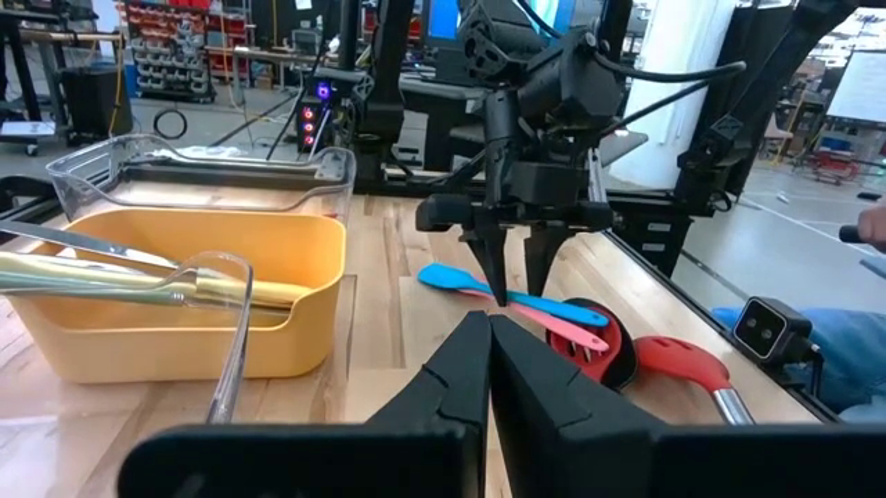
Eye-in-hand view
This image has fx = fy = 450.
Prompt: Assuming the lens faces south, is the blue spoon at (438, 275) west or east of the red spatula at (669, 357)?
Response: east

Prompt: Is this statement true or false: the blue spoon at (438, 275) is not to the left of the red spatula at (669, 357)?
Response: false

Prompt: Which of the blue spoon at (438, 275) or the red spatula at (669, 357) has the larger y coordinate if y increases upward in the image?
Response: the blue spoon

